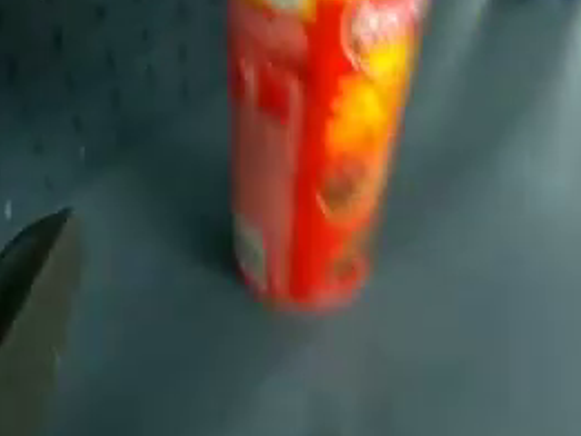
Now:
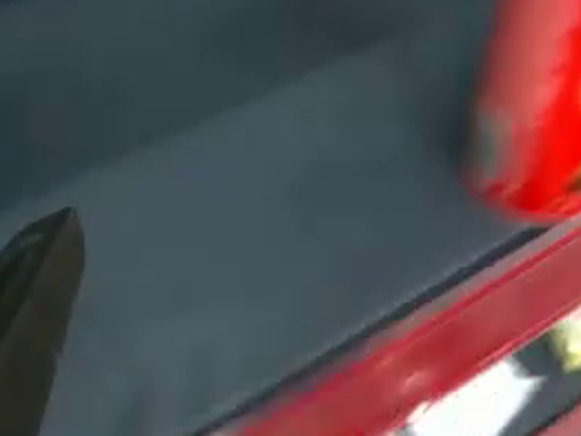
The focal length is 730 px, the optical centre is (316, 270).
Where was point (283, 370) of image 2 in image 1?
out of view
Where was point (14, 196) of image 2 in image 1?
out of view
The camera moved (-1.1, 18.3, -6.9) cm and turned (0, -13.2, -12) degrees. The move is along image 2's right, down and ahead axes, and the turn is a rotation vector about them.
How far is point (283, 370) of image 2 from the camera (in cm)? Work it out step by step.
Match in image 1: out of view, so can't triangulate
Depth by eye ~ 27.3 cm
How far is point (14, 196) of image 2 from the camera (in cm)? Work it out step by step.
Match in image 1: out of view, so can't triangulate
Depth by eye ~ 32.9 cm
